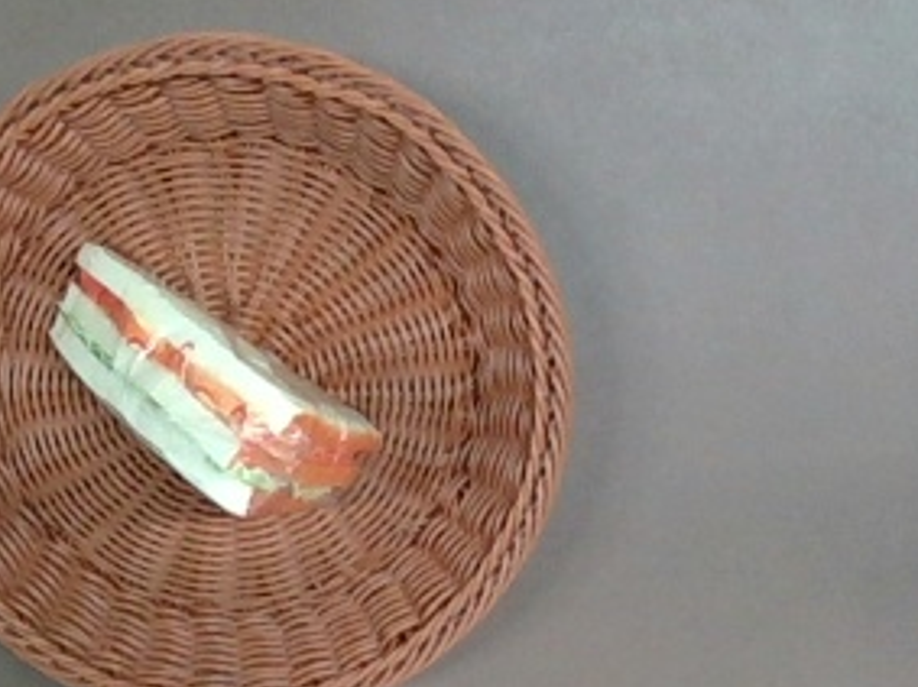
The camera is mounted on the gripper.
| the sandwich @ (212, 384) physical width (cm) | 5.4 |
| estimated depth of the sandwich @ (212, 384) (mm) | 481 |
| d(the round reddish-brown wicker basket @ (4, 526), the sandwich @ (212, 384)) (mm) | 149 |
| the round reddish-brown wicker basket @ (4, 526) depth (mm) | 568 |
